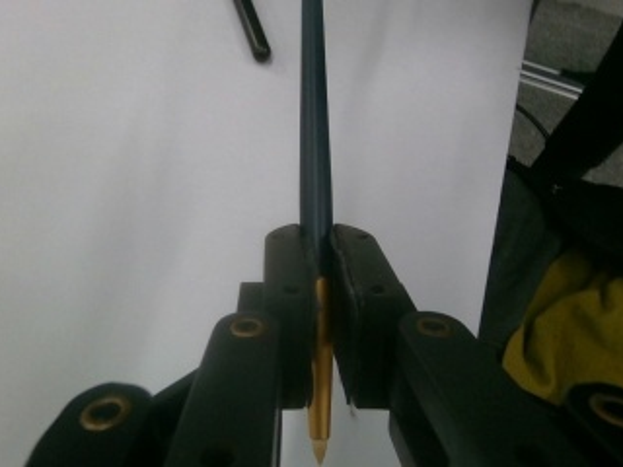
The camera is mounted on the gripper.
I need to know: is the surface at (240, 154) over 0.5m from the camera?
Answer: no
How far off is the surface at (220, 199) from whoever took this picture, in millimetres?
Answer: 227mm
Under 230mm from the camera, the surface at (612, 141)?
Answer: no
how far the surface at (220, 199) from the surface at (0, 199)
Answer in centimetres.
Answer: 11.3cm
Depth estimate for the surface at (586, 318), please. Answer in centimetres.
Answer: 28.8cm
